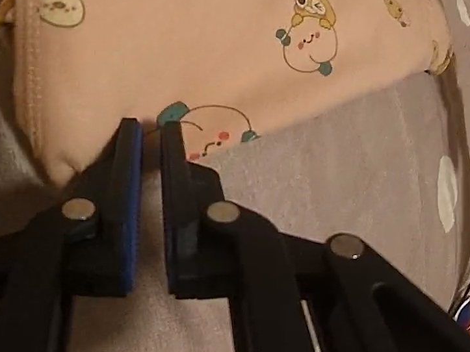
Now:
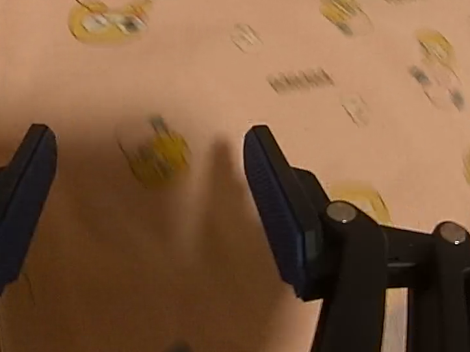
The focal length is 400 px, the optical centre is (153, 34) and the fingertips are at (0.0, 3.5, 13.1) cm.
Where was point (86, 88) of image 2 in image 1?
out of view
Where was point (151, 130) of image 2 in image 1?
out of view
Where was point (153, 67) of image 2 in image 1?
out of view
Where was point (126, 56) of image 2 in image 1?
out of view
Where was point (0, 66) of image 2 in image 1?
out of view
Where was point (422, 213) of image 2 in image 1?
[360, 21]
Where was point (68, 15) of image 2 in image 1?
out of view
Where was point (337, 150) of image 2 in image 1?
out of view
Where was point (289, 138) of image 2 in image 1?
out of view
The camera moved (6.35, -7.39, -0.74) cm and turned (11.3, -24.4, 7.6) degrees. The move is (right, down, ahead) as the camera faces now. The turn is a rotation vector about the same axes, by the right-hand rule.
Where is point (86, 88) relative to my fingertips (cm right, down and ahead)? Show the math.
In image 1: out of view, so can't triangulate
Depth by eye ≈ 16.1 cm
Right of the camera = (x − centre x) × depth / focal length = (86 − 153) × 16.1 / 400 = -2.7 cm
Down from the camera = (y − centre y) × depth / focal length = (88 − 34) × 16.1 / 400 = 2.2 cm
Offset = (right, down, depth) − fingertips = (-2.7, 2.2, 16.1) − (0.0, 3.5, 13.1) = (-2.7, -1.3, 3.0) cm
Between the fingers? no
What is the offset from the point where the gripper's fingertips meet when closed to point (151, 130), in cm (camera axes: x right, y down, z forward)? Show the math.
In image 1: out of view, so can't triangulate
Depth by eye ≈ 15.5 cm
Right of the camera = (x − centre x) × depth / focal length = (151 − 153) × 15.5 / 400 = -0.1 cm
Down from the camera = (y − centre y) × depth / focal length = (130 − 34) × 15.5 / 400 = 3.7 cm
Offset = (right, down, depth) − fingertips = (-0.1, 3.7, 15.5) − (0.0, 3.5, 13.1) = (-0.1, 0.2, 2.4) cm
Between the fingers? no
